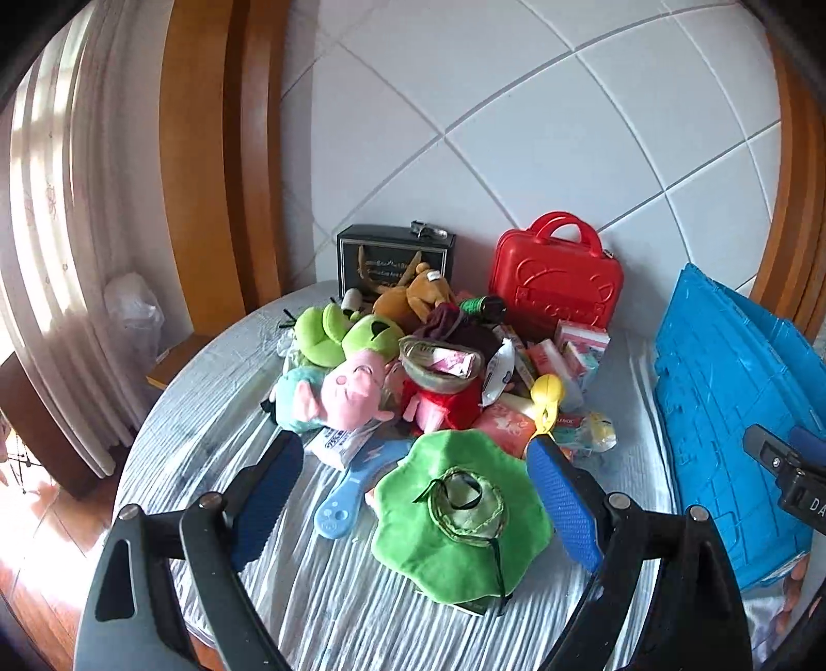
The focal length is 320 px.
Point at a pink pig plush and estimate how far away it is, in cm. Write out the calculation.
Position in the image: (351, 387)
Edge pixels: (334, 369), (351, 430)
Span in the image = √((351 − 334)² + (430 − 369)²) = 63 px
True span ≈ 8.7 cm
Distance = focal length × true span ÷ span in the image = 320 × 8.7 ÷ 63 = 44.2 cm
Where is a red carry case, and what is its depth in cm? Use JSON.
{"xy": [546, 278], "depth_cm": 59.4}
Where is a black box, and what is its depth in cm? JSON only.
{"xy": [391, 248], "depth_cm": 69.5}
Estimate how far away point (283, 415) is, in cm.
42.8
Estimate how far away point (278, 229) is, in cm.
77.3
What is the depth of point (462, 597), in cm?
23.1
